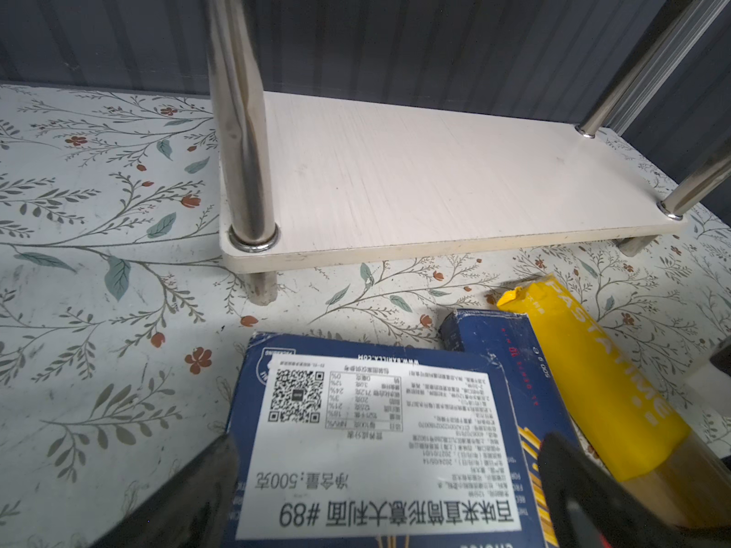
Prompt: When you look at this photo, can you tell me which of the two, the spot at pixel (328, 418) or the spot at pixel (499, 44), is positioned farther away from the camera that took it? Answer in a sentence.
Response: Comparing how far the spot at pixel (328, 418) and the spot at pixel (499, 44) are from the camera, the farther is the spot at pixel (499, 44).

Prompt: The spot at pixel (355, 127) nearer to the lens than the spot at pixel (131, 254)? Yes or no?
Response: No.

Prompt: What depth would a depth sensor at the camera report for the spot at pixel (231, 224)? A rough figure will do. Answer in a sentence.
Response: As far as I can tell, the spot at pixel (231, 224) is 8 inches from the camera.

